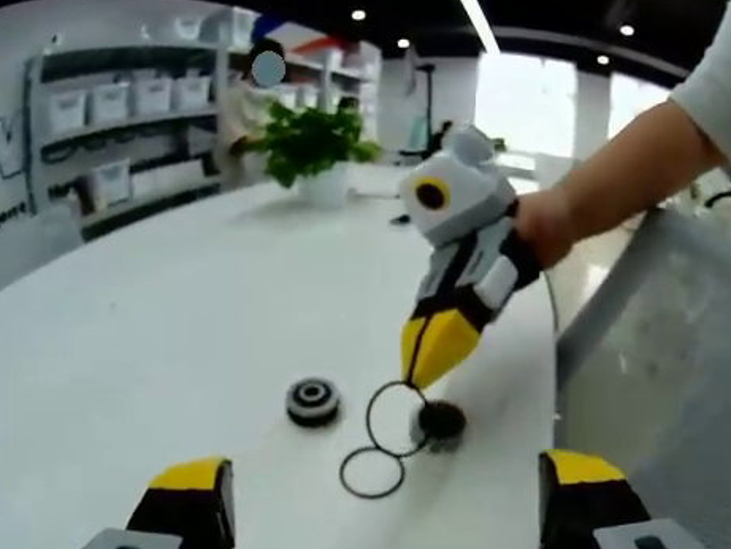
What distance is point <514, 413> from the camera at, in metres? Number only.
0.24
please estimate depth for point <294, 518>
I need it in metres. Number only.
0.17
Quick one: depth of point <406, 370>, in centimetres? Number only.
20
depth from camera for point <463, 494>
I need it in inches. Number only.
7
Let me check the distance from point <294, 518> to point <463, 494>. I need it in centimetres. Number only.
11
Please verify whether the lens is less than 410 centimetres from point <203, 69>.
yes
